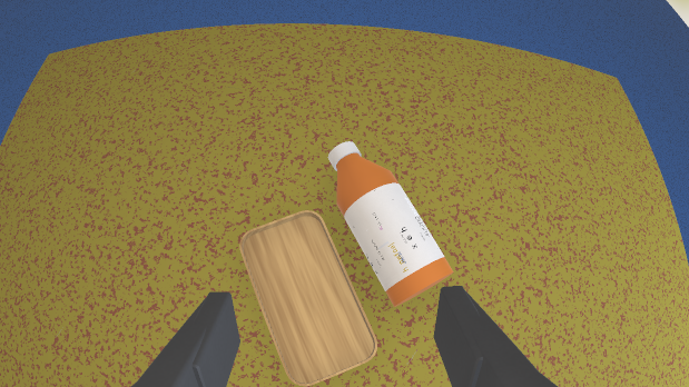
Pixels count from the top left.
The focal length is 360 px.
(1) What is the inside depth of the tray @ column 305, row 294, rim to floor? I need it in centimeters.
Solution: 0.9
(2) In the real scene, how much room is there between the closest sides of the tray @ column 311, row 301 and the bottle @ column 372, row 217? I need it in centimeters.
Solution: 1.9
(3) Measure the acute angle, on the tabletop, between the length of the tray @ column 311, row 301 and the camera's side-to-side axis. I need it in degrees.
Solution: 66
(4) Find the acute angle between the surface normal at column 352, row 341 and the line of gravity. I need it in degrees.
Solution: 0
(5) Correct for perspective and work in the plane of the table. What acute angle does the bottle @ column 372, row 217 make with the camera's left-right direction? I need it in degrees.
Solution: 62
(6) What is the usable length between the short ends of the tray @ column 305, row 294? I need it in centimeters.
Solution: 14.8
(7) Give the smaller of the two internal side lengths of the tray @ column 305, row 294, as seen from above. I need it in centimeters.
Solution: 7.9
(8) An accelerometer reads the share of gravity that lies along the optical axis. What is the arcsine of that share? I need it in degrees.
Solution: 62
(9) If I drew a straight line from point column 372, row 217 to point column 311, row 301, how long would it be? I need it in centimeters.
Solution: 9.5
